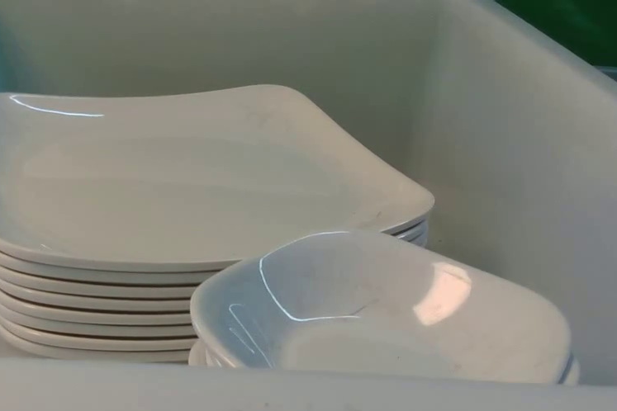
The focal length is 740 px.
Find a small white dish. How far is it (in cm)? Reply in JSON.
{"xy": [352, 302], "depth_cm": 31.8}
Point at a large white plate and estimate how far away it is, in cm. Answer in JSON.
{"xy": [102, 331], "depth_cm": 35.0}
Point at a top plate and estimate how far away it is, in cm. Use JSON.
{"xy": [146, 184], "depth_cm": 44.8}
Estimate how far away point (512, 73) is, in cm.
44.7
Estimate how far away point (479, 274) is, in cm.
30.7
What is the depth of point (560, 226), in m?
0.375
